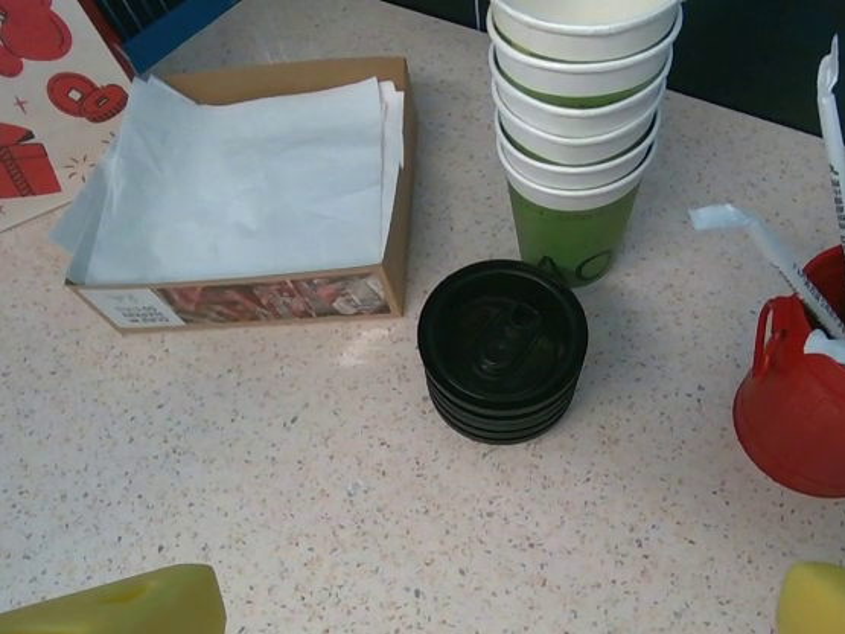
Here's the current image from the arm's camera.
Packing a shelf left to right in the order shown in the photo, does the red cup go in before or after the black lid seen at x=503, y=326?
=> after
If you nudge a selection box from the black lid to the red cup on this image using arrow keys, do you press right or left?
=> right
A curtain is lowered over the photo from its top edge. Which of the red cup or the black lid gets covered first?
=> the black lid
